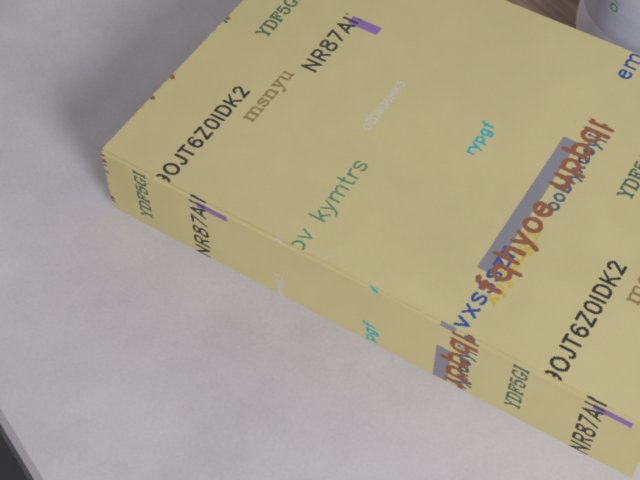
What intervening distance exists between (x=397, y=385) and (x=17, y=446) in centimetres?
10.7

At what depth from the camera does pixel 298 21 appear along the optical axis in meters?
0.39

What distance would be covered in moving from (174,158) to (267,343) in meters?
0.06

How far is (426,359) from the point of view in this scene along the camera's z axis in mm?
343

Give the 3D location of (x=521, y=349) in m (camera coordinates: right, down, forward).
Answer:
(0.053, 0.029, 0.320)

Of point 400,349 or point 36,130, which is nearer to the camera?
point 400,349

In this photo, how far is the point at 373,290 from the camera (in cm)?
33.2

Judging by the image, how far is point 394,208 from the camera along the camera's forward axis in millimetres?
348

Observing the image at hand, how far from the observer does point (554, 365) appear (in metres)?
0.32

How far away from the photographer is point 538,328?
32.4 cm

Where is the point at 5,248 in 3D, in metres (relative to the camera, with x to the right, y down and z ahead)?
(-0.096, 0.003, 0.374)

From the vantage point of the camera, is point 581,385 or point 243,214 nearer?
point 581,385

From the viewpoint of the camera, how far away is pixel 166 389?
34.5 centimetres

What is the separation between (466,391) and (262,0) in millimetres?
145

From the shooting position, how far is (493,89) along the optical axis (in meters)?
0.37

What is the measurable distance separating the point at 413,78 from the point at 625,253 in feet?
0.28

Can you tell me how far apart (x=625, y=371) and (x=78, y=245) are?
0.548ft

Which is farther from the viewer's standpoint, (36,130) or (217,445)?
(36,130)

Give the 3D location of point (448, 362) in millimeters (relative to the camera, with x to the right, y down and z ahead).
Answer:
(36, 34, 337)

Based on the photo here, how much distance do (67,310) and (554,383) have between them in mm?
143

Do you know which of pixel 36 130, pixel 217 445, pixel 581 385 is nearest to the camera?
pixel 581 385

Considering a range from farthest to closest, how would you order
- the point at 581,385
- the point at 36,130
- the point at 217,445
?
the point at 36,130, the point at 217,445, the point at 581,385

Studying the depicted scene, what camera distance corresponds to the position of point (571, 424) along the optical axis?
32.5 centimetres
